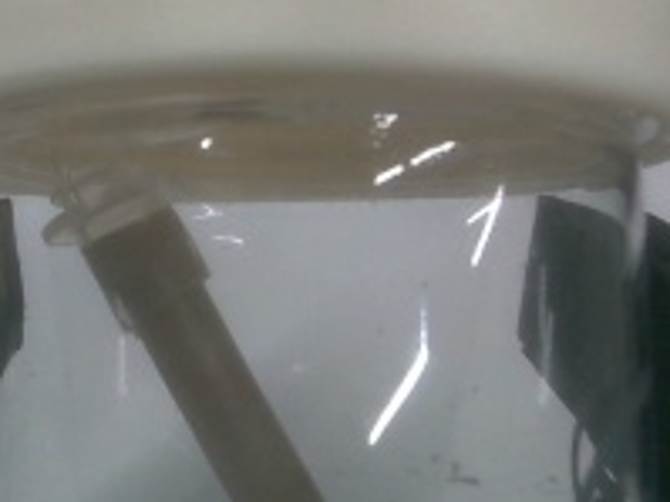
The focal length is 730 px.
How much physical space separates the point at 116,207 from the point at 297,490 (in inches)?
1.11

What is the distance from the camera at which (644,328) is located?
0.079 meters

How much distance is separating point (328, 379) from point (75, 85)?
0.032m

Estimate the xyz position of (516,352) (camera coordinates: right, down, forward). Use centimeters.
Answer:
(1.5, 0.9, 6.8)

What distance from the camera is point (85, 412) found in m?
0.063

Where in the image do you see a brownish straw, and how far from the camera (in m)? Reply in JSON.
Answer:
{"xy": [210, 392], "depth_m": 0.061}

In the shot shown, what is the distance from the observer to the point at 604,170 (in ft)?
0.235

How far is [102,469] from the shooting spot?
0.064 m

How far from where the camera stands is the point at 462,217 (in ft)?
0.212

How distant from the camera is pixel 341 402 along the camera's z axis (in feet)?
0.207

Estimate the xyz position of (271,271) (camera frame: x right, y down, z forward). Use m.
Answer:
(-0.005, 0.002, 0.061)

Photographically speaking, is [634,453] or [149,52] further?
[634,453]

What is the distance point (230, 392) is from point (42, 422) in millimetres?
18

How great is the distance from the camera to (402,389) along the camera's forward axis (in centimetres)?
6.4

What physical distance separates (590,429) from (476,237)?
2.2 cm

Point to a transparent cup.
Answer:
[294,392]

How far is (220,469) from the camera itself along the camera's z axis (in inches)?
2.47
